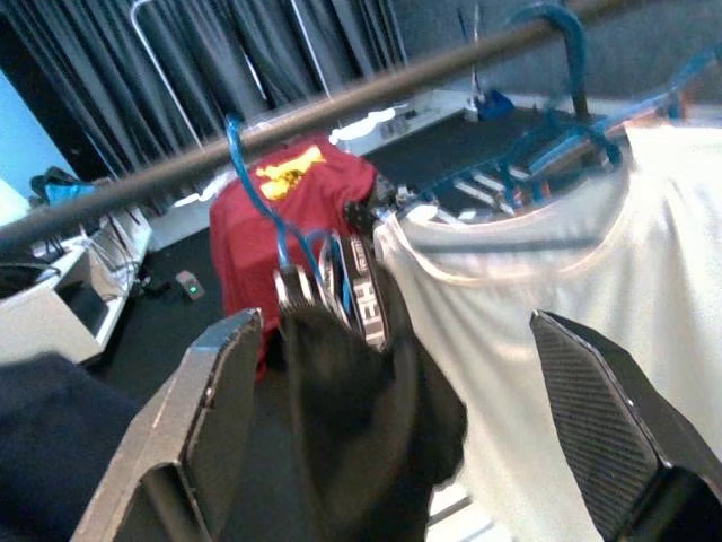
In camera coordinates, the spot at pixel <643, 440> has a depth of 7.0 centimeters.
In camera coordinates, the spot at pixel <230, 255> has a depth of 102.3 centimeters.
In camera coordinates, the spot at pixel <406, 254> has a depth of 36.7 centimeters.
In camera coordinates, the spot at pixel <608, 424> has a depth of 8.0 centimeters.
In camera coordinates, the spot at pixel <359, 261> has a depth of 38.6 centimeters.
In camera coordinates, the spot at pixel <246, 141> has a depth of 30.1 centimeters.
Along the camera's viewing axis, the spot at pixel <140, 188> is 29.1 centimeters out.
